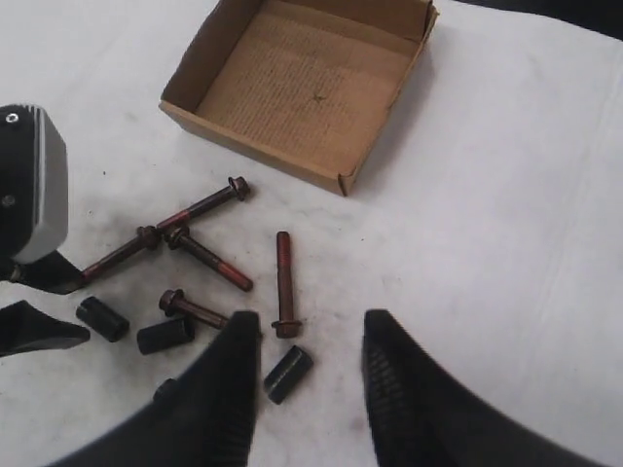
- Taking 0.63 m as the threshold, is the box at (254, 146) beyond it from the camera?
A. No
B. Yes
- A. No
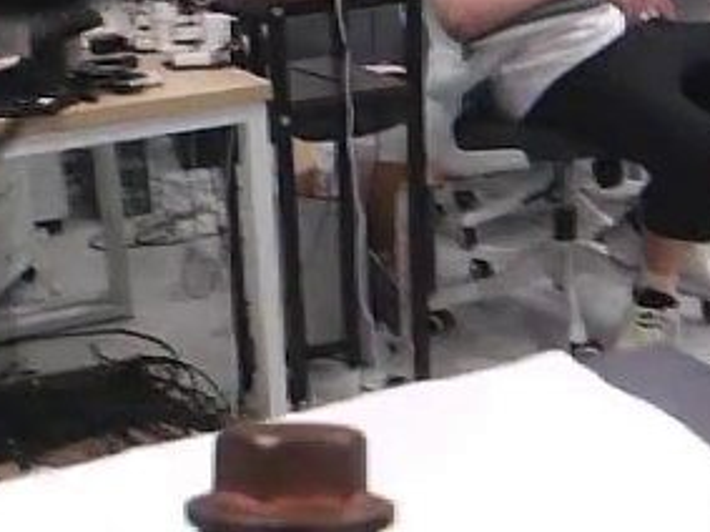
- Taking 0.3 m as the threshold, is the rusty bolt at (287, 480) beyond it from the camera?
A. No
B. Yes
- A. No
